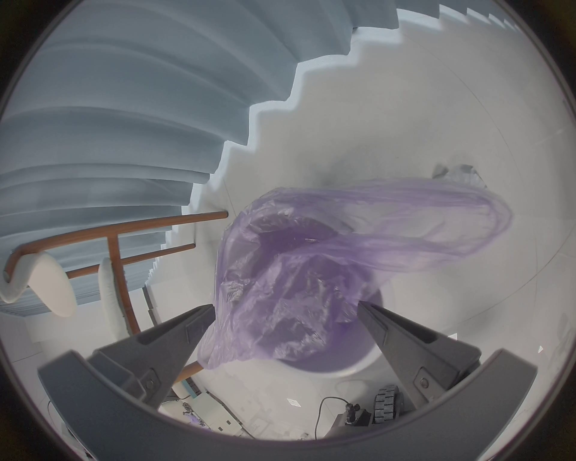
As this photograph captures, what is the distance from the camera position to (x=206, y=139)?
44.0 cm

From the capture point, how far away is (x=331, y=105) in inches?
12.54

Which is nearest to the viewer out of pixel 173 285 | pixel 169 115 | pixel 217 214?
pixel 169 115

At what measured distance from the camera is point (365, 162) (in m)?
0.310

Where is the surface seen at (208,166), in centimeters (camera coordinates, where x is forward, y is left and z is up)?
(51.6, 29.4, 23.7)

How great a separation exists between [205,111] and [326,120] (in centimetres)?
30.1

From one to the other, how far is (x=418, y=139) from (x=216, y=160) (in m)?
0.611

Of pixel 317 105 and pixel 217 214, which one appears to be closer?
pixel 317 105

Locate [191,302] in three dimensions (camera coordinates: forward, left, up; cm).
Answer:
(89.5, 65.0, -48.4)

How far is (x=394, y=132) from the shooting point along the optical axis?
0.869 feet

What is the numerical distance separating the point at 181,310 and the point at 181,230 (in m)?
0.759

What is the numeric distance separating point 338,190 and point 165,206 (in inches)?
29.49

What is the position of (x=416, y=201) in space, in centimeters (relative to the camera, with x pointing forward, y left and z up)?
(26.3, -26.9, 6.0)

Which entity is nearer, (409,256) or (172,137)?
(409,256)

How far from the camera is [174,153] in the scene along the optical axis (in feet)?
1.259

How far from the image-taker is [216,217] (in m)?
0.505

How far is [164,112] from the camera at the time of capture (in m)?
0.221

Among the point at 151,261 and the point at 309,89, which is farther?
the point at 151,261

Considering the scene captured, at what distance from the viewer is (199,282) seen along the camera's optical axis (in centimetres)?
77.4

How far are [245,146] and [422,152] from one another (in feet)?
1.655

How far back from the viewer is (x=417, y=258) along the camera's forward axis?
0.888 ft

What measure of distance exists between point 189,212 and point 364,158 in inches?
31.90

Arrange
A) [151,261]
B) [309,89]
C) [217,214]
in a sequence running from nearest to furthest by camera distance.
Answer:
[309,89] → [217,214] → [151,261]
